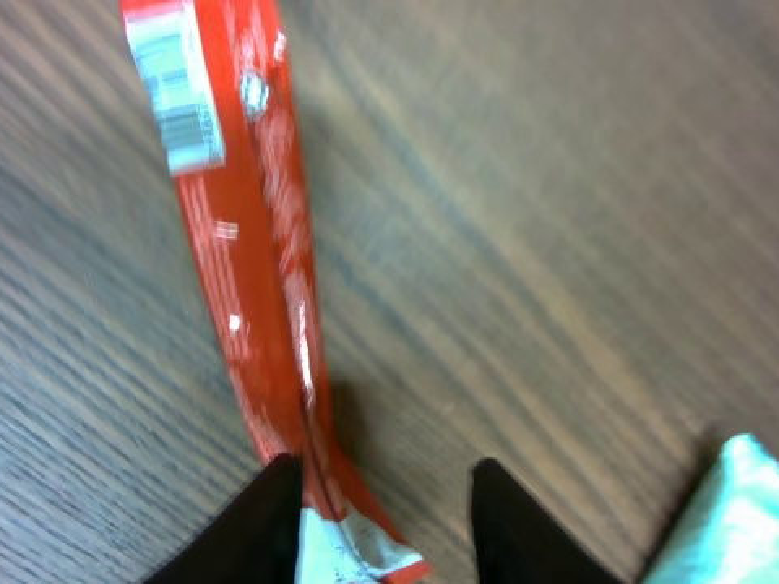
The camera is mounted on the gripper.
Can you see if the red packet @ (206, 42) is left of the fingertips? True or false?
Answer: True.
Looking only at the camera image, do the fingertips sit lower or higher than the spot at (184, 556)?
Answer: Higher.
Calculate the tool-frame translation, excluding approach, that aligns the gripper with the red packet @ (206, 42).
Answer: 4 cm to the left, 7 cm up.
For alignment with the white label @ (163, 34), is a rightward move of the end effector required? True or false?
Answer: False.
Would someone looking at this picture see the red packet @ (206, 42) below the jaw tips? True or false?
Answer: False.
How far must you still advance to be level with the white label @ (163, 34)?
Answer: 5 cm.
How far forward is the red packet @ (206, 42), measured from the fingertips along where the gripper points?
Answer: 5 cm.
